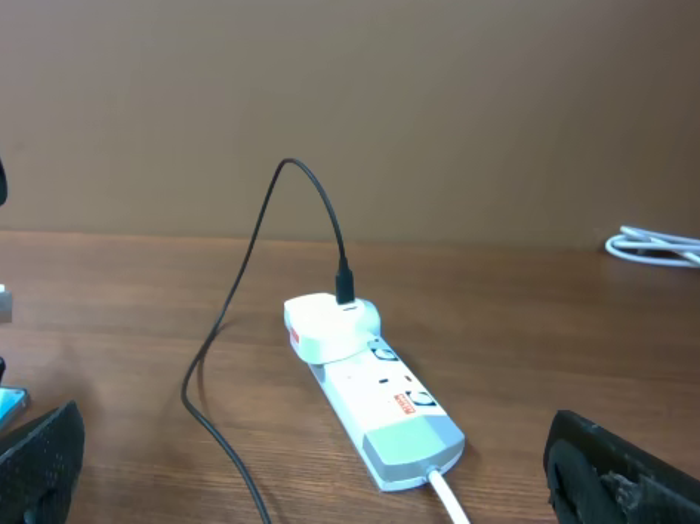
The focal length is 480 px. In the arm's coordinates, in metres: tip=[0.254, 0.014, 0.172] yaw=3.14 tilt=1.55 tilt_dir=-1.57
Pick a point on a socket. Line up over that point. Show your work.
Socket: pixel (375, 394)
Going straight down, the gripper lands: below the image
Error right in the image ~ 0.043 m
Error up in the image ~ 0.194 m
Image right, in the arm's axes = (cos(yaw), sin(yaw)) = (cos(3.14), sin(3.14)) = (-1.000, 0.002)
Image up, in the arm's axes = (-sin(yaw), cos(yaw)) = (-0.002, -1.000)
Move = error right * image right + error up * image up = 0.043 * (-1.000, 0.002) + 0.194 * (-0.002, -1.000) = (-0.043, -0.194) m
Goal = tip + move = (0.254, 0.014) + (-0.043, -0.194) = (0.211, -0.180) m
Distance to move = sqrt((-0.043)**2 + (-0.194)**2) = 0.199 m
Lined up before moving (within 0.02 m)? 0.199 >= 0.02, so no
